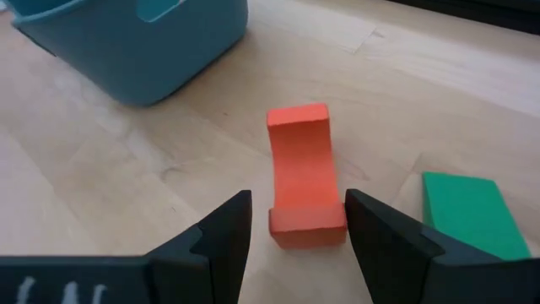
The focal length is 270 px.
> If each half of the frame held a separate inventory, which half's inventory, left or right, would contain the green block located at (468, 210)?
right
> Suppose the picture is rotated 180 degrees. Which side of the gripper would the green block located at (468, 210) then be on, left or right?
left
